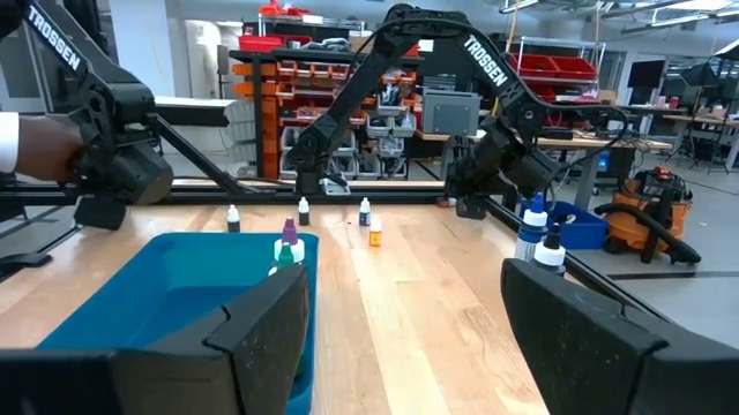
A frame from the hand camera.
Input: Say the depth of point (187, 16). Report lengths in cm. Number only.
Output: 389.0
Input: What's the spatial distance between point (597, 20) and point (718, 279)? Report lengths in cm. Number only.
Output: 331.5
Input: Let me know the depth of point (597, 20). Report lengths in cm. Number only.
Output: 431.9
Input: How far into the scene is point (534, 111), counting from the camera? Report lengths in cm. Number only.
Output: 57.8
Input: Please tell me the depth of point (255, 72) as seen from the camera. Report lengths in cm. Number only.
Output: 247.6
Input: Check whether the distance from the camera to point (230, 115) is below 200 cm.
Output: nope
